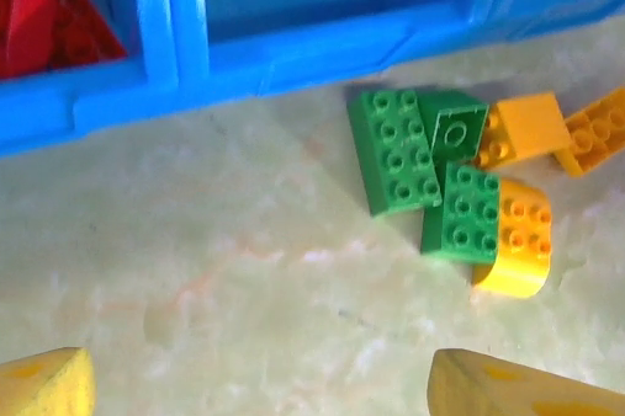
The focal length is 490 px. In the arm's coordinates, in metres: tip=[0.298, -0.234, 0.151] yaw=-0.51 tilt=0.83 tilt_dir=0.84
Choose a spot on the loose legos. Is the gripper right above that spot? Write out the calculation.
Loose legos: pixel (459, 186)
Spot straight below the gripper: (192, 337)
Offset right in the picture ≈ 0.132 m
Offset up in the picture ≈ 0.076 m
Picture right, in the arm's axes = (cos(yaw), sin(yaw)) = (cos(-0.51), sin(-0.51)) = (0.873, -0.488)
Picture up, in the arm's axes = (-sin(yaw), cos(yaw)) = (0.488, 0.873)
Move = offset right · picture right + offset up · picture up = 0.132 · (0.873, -0.488) + 0.076 · (0.488, 0.873) = (0.152, 0.002) m
New position = tip + move = (0.298, -0.234) + (0.152, 0.002) = (0.450, -0.232) m
Distance to move = √(0.152² + 0.002²) = 0.152 m
Lined up (within 0.02 m)? 0.152 ≥ 0.02, so no
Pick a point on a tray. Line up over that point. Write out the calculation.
Tray: pixel (157, 81)
Spot straight below the gripper: (192, 337)
Offset right in the picture ≈ -0.024 m
Offset up in the picture ≈ 0.096 m
Picture right, in the arm's axes = (cos(yaw), sin(yaw)) = (cos(-0.51), sin(-0.51)) = (0.873, -0.488)
Picture up, in the arm's axes = (-sin(yaw), cos(yaw)) = (0.488, 0.873)
Move = offset right · picture right + offset up · picture up = -0.024 · (0.873, -0.488) + 0.096 · (0.488, 0.873) = (0.026, 0.096) m
New position = tip + move = (0.298, -0.234) + (0.026, 0.096) = (0.324, -0.138) m
Distance to move = √(0.026² + 0.096²) = 0.099 m
Lined up before moving (within 0.02 m)? 0.099 ≥ 0.02, so no
